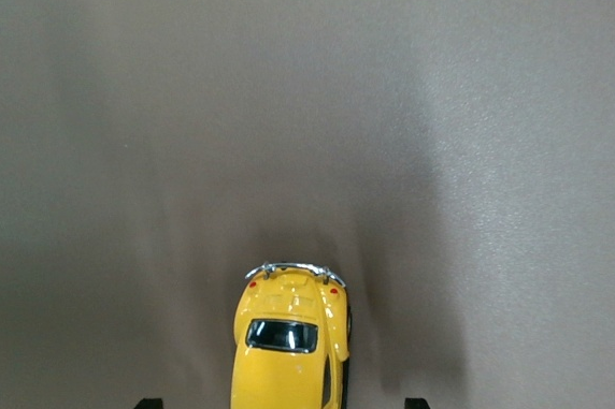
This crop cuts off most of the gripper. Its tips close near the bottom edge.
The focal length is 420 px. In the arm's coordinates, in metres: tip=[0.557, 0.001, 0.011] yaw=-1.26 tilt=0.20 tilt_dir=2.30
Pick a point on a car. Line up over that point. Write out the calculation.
Car: at (288, 392)
Spot straight below the gripper: (284, 407)
Error right in the image ≈ 0.006 m
Error up in the image ≈ 0.014 m
Image right, in the arm's axes = (cos(yaw), sin(yaw)) = (cos(-1.26), sin(-1.26)) = (0.306, -0.952)
Image up, in the arm's axes = (-sin(yaw), cos(yaw)) = (0.952, 0.306)
Move = error right × image right + error up × image up = 0.006 × (0.306, -0.952) + 0.014 × (0.952, 0.306) = (0.015, -0.001) m
Target = tip + move = (0.557, 0.001) + (0.015, -0.001) = (0.572, 0.000) m
Distance to move = √(0.015² + (-0.001)²) = 0.015 m
Lined up before the move (within 0.02 m)? 0.015 < 0.02, so yes
